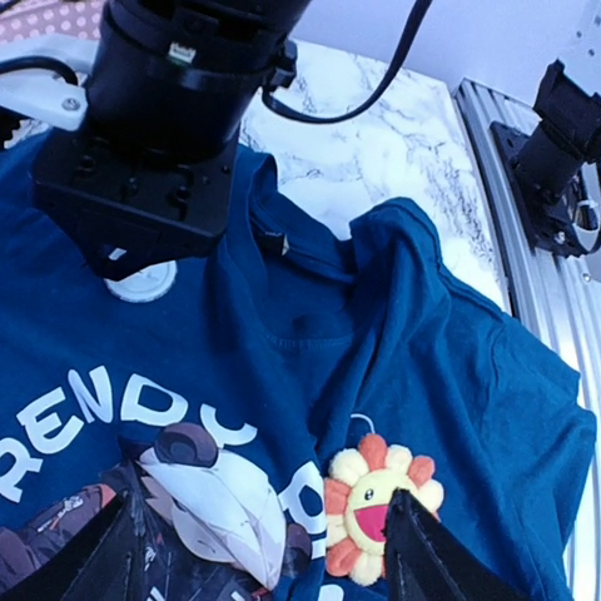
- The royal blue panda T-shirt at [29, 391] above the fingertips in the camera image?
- Yes.
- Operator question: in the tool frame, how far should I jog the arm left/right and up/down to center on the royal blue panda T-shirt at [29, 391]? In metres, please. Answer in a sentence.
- It's 0.117 m left and 0.036 m down in the gripper's frame.
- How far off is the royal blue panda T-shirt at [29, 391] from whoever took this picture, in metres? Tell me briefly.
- It's about 0.187 m away.
